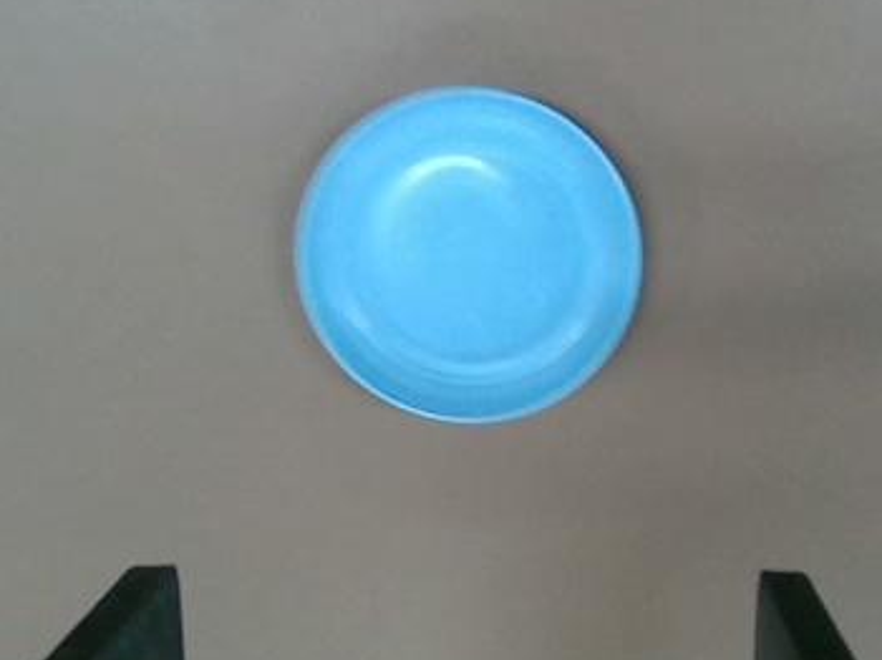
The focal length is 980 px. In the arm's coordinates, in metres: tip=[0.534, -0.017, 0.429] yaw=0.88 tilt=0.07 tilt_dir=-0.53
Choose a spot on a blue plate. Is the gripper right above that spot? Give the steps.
Blue plate: pixel (467, 222)
Going straight down, the gripper lands at: (504, 248)
Offset right in the image ≈ -0.022 m
Offset up in the image ≈ 0.016 m
Image right, in the arm's axes = (cos(yaw), sin(yaw)) = (cos(0.88), sin(0.88)) = (0.637, 0.771)
Image up, in the arm's axes = (-sin(yaw), cos(yaw)) = (-0.771, 0.637)
Move = offset right · image right + offset up · image up = -0.022 · (0.637, 0.771) + 0.016 · (-0.771, 0.637) = (-0.026, -0.007) m
Target = tip + move = (0.534, -0.017) + (-0.026, -0.007) = (0.508, -0.024) m
Distance to move = √((-0.026)² + (-0.007)²) = 0.027 m
Lined up (within 0.02 m)? 0.027 ≥ 0.02, so no
